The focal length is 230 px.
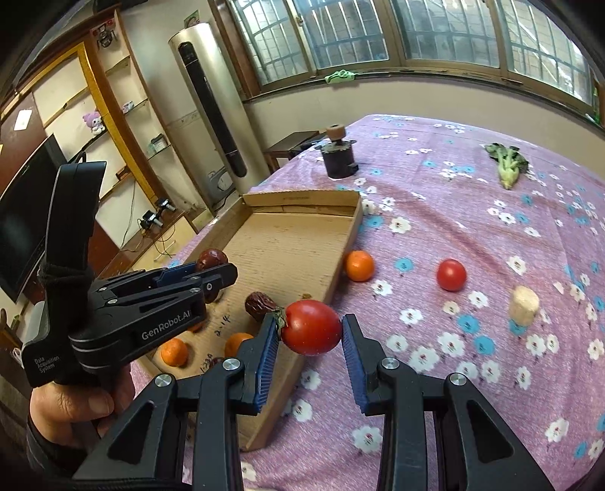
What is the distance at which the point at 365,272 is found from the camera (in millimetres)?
228

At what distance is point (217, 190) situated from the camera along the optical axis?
212.1 centimetres

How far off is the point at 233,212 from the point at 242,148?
169.1cm

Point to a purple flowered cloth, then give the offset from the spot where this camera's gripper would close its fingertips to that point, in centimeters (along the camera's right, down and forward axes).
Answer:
(472, 211), offset (22.4, -10.4, 12.8)

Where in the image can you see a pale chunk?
[523, 304]

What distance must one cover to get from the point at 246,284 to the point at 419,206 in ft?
0.801

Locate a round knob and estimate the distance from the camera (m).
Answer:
(336, 132), 0.354 m

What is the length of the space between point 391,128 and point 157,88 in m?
1.939

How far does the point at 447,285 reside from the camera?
19.2cm

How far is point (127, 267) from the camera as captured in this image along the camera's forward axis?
1.322 metres

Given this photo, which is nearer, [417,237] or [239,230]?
[417,237]

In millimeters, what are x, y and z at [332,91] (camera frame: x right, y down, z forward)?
(156, -1103, 1226)

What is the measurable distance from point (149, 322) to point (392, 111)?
1465mm

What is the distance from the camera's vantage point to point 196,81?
123.3 centimetres

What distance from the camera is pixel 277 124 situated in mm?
1714

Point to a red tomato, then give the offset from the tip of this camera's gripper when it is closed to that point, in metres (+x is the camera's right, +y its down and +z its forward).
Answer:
(310, 326), offset (0.000, -0.004, -0.020)

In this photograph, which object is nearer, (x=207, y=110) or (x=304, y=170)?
(x=304, y=170)

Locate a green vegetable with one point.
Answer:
(507, 166)

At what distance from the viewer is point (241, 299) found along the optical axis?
10.35 inches

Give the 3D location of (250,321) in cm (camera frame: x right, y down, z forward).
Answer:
(-6.3, 6.6, 23.9)

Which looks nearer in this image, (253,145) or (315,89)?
(315,89)

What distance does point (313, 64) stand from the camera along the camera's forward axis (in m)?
1.226
